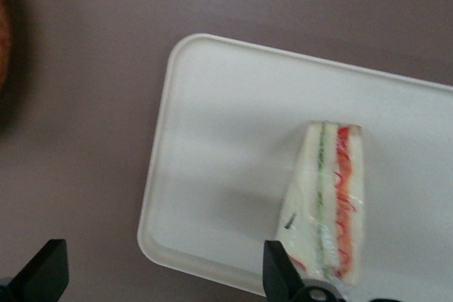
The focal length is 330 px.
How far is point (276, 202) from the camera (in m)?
0.35
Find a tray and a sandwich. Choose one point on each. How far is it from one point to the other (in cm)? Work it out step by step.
Tray: pixel (225, 142), depth ≈ 34.8 cm
Sandwich: pixel (327, 200), depth ≈ 28.0 cm
Difference in the image plane ≈ 9.3 cm
Depth difference = 34.8 − 28.0 = 6.8 cm
Distance = √(difference in the image plane² + depth difference²) = √(9.3² + 6.8²) = 11.5 cm
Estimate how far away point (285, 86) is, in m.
0.32
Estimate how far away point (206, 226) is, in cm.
37.5
